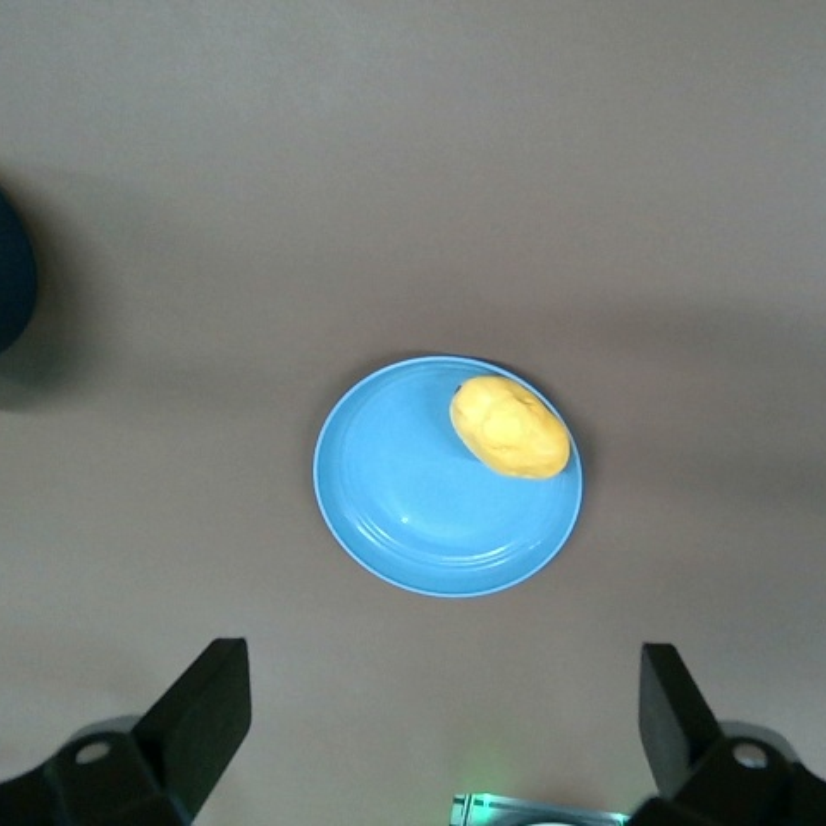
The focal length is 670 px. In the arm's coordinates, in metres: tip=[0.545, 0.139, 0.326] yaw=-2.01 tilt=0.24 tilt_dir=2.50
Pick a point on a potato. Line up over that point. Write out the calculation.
Potato: pixel (510, 429)
Spot straight below the gripper: (496, 339)
Gap right in the picture ≈ 0.011 m
Gap up in the picture ≈ -0.046 m
Picture right, in the arm's axes = (cos(yaw), sin(yaw)) = (cos(-2.01), sin(-2.01)) = (-0.425, -0.905)
Picture up, in the arm's axes = (-sin(yaw), cos(yaw)) = (0.905, -0.425)
Move = gap right × picture right + gap up × picture up = 0.011 × (-0.425, -0.905) + (-0.046) × (0.905, -0.425) = (-0.046, 0.010) m
Goal = tip + move = (0.545, 0.139) + (-0.046, 0.010) = (0.499, 0.149) m
Length of the move = √((-0.046)² + 0.010²) = 0.047 m
Lined up before moving (within 0.02 m)? 0.047 ≥ 0.02, so no
